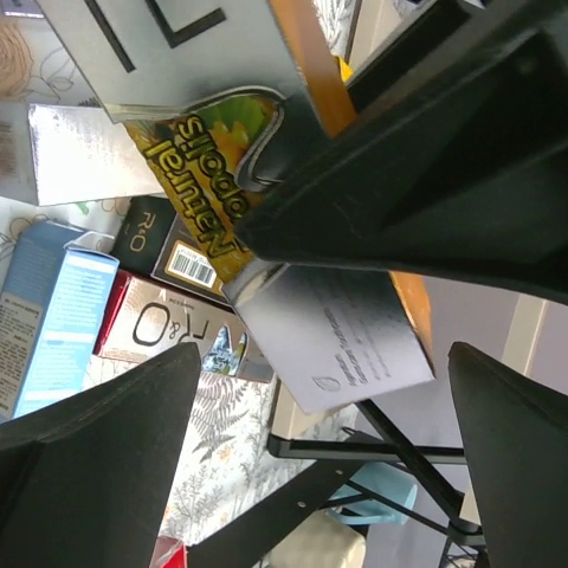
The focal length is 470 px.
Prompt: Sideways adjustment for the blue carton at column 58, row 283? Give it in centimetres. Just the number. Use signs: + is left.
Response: +12.6

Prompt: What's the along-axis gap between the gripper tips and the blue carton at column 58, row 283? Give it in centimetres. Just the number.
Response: 6.1

